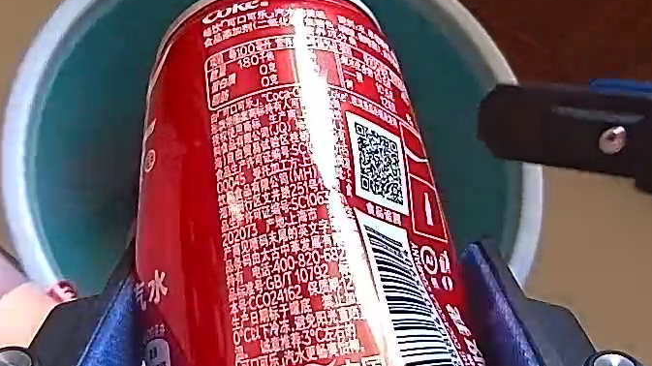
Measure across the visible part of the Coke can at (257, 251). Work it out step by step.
True size ~ 5.8 cm
Edge pixels: (131, 282), (442, 206)
Size in the image = sqrt((442 - 131)**2 + (282 - 206)**2) = 320 px
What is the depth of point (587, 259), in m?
0.717
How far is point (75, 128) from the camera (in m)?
0.277
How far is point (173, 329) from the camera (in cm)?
8.9
